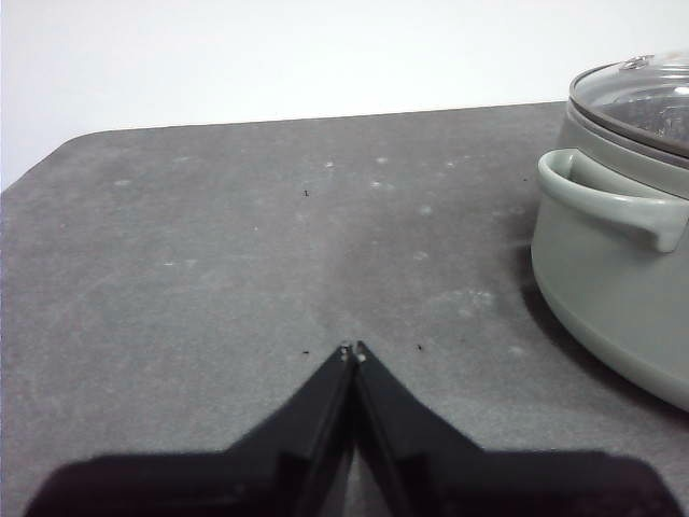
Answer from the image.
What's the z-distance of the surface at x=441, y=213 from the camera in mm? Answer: Roughly 467 mm from the viewpoint.
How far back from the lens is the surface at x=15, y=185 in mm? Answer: Around 573 mm.
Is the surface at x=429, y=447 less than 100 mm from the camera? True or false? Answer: true
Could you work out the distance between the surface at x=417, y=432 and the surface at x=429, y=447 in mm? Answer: I get 5 mm.
